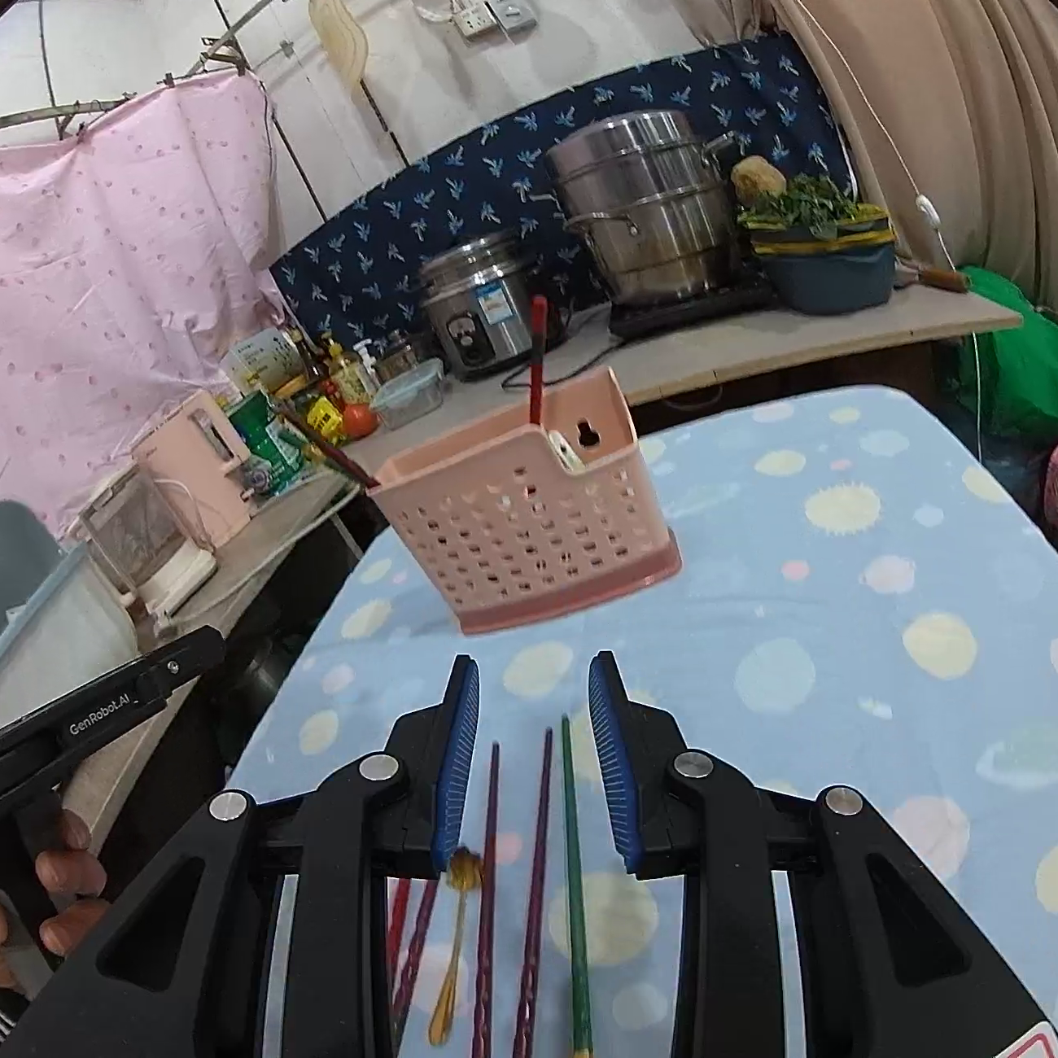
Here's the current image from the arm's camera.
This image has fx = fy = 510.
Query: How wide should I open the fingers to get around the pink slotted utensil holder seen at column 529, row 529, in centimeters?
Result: Roughly 17.8 centimeters.
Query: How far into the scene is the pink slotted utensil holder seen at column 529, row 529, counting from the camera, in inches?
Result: 13.3 inches from the camera.
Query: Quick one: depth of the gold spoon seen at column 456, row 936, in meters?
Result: It's 0.203 meters away.
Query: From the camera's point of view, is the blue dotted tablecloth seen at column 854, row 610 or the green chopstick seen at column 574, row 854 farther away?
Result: The blue dotted tablecloth is more distant.
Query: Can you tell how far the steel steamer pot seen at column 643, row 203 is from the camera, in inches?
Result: About 23.8 inches from the camera.
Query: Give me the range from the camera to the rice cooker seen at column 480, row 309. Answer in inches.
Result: Roughly 32.8 inches.
